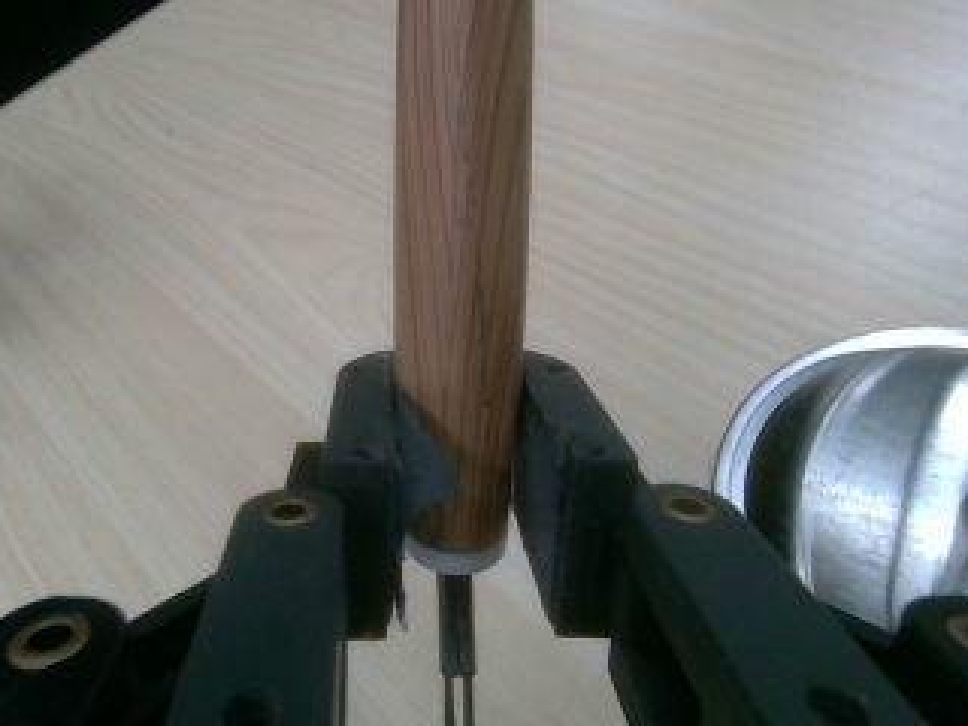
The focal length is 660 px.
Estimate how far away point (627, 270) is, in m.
0.26
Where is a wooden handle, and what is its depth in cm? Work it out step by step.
Pixel: (461, 204)
Opposite edges: (398, 283), (525, 284)
Size in the image = sqrt((525 - 398)^2 + (284 - 283)^2) = 127 px
Real size ≈ 1.7 cm
Depth = focal length * real size / size in the image = 660 * 1.7 / 127 = 8.8 cm
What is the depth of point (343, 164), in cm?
34.2
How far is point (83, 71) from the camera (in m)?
0.47
